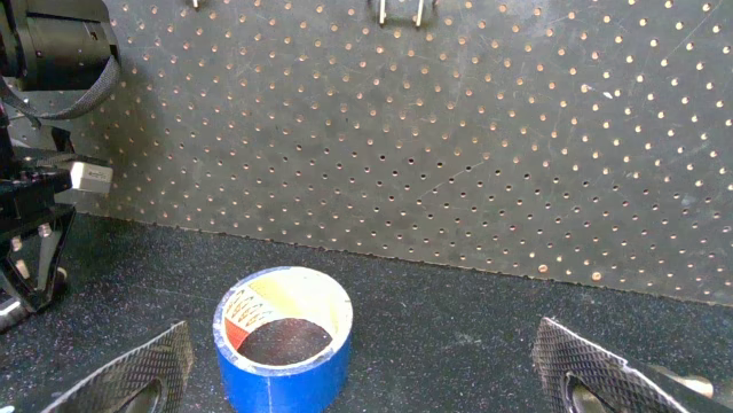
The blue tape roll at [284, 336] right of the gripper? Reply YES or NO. NO
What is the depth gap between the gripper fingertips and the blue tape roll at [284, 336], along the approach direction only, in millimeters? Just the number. 135
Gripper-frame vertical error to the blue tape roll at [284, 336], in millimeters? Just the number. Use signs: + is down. 150
